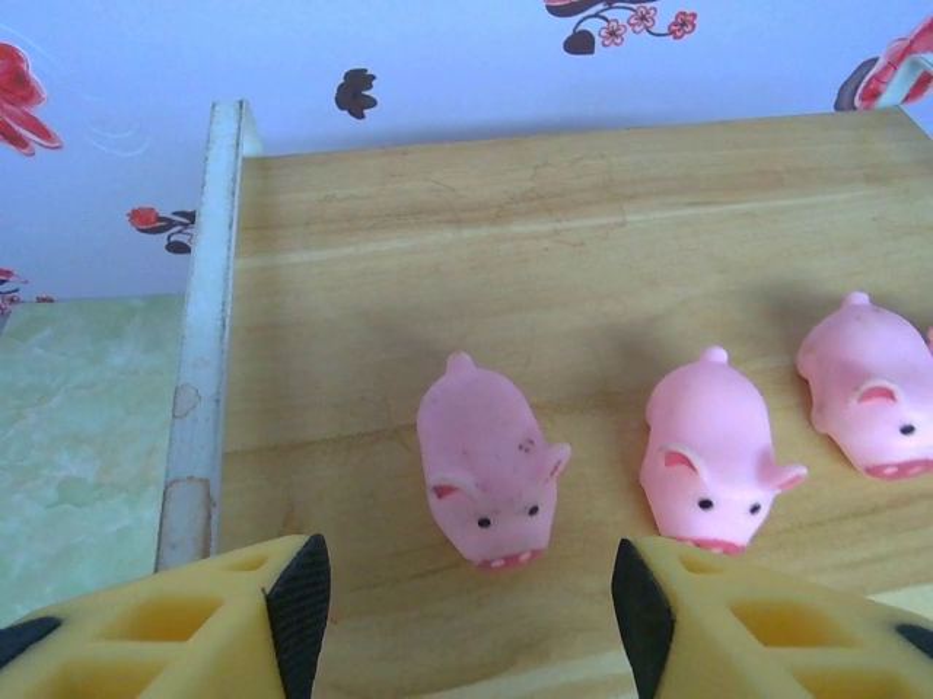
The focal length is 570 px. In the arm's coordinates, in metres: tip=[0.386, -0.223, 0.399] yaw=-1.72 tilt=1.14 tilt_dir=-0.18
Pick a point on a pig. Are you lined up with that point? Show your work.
Pig: pixel (486, 466)
Where the gripper would land, going straight down: (460, 597)
Gap right in the image ≈ 0.004 m
Gap up in the image ≈ 0.022 m
Image right, in the arm's axes = (cos(yaw), sin(yaw)) = (cos(-1.72), sin(-1.72)) = (-0.149, -0.989)
Image up, in the arm's axes = (-sin(yaw), cos(yaw)) = (0.989, -0.149)
Move = gap right · image right + gap up · image up = 0.004 · (-0.149, -0.989) + 0.022 · (0.989, -0.149) = (0.021, -0.007) m
Goal = tip + move = (0.386, -0.223) + (0.021, -0.007) = (0.407, -0.230) m
Length of the move = √(0.021² + (-0.007)²) = 0.022 m
Lined up (within 0.02 m)? 0.022 ≥ 0.02, so no
